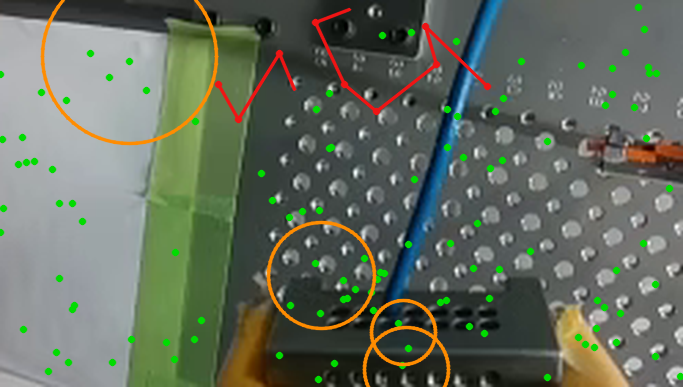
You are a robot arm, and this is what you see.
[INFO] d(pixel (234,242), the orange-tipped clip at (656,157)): 10.1 in
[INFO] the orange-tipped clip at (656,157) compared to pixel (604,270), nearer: the orange-tipped clip at (656,157)
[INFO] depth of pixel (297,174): 17.0 in
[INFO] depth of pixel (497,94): 15.8 in
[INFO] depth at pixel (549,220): 15.6 in
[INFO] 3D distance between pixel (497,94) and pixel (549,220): 2.6 in
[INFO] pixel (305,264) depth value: 17.1 in
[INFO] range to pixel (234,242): 17.5 in
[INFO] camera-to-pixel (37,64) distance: 18.7 in
